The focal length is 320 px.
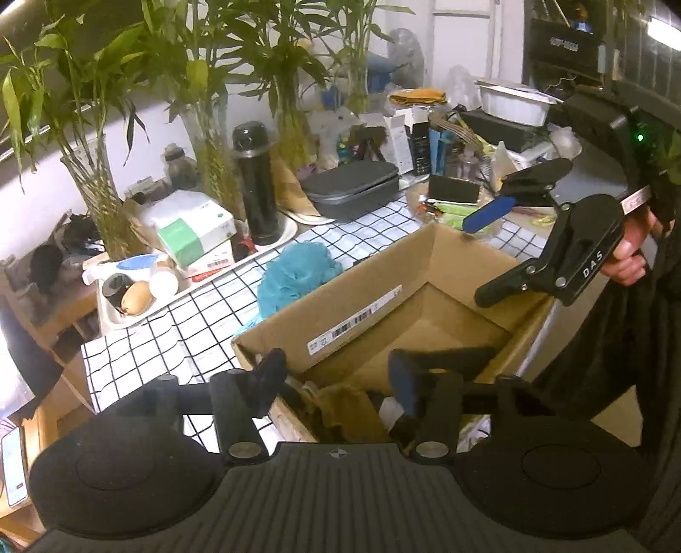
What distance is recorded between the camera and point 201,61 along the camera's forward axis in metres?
0.407

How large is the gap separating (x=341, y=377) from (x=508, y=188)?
28.3cm

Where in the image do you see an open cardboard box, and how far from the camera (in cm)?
(426, 255), 36.8 cm

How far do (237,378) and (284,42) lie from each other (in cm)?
74.0

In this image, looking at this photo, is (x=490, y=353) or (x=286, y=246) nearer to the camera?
(x=490, y=353)

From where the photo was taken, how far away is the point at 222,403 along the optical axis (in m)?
0.078

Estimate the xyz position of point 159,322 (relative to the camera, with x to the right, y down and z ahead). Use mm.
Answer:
(-309, 69, 479)

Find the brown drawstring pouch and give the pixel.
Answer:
[341,409]

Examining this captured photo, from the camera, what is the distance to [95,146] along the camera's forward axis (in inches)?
16.63

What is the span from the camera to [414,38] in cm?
114.1

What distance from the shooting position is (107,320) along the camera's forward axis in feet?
1.516

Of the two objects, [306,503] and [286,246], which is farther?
[286,246]

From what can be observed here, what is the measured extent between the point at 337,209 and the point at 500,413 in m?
0.589

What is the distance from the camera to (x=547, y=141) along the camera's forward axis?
0.803 metres

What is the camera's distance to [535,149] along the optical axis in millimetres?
746

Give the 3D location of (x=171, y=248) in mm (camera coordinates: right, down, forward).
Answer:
(-297, -61, 503)

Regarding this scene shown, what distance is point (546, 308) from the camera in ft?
0.826

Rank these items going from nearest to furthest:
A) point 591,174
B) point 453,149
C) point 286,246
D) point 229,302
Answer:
point 591,174 < point 229,302 < point 286,246 < point 453,149

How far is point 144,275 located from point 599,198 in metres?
0.668
